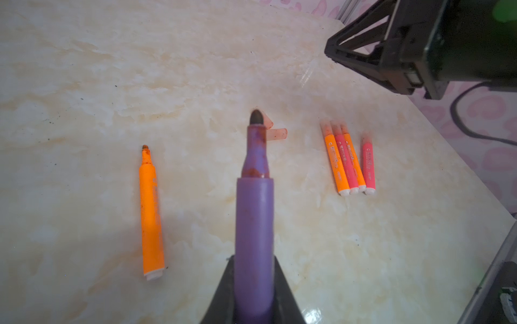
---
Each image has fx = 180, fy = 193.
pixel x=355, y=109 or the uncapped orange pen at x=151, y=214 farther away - pixel x=355, y=109
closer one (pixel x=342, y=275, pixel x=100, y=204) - pixel x=100, y=204
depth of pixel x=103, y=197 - 171 mm
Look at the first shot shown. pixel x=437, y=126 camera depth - 518 mm
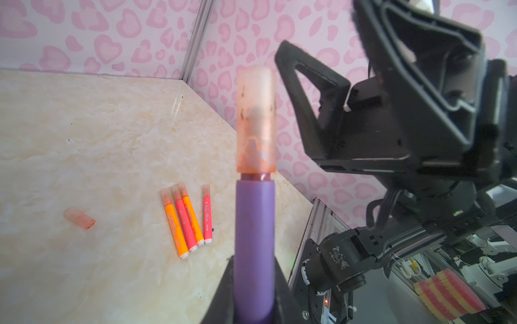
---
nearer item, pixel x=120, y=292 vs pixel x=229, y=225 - pixel x=120, y=292
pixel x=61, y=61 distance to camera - 461 mm
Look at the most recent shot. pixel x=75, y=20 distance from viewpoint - 432 mm
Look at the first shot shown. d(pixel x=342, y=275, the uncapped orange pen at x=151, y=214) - 217 mm
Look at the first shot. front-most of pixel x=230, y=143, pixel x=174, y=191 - pixel x=174, y=191
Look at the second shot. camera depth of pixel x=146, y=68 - 648 mm
